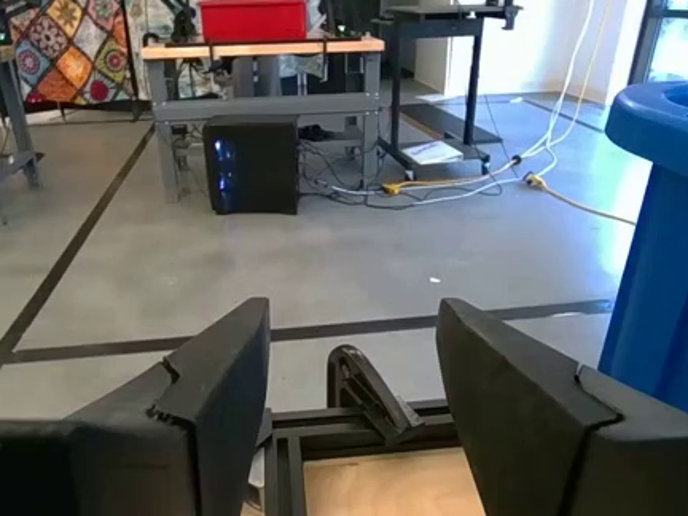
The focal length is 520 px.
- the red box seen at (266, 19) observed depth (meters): 2.569
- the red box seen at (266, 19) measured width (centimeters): 19.4
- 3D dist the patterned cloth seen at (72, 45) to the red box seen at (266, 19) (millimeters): 2805
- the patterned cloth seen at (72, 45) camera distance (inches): 179.1
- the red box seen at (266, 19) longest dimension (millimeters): 516
